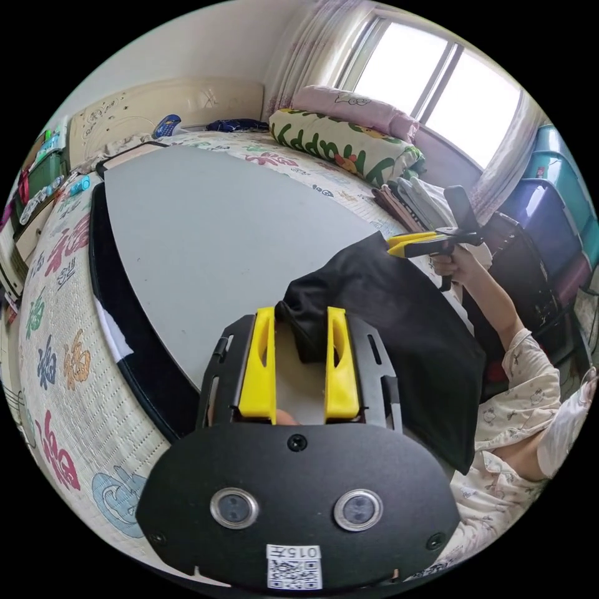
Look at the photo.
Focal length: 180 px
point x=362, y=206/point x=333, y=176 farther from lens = point x=333, y=176
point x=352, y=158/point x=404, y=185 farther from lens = point x=352, y=158
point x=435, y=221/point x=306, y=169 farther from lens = point x=306, y=169
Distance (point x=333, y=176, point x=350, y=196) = 1.5 ft
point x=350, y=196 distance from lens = 4.0 ft
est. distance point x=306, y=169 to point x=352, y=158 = 2.7 ft
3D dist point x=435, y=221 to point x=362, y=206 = 2.3 ft
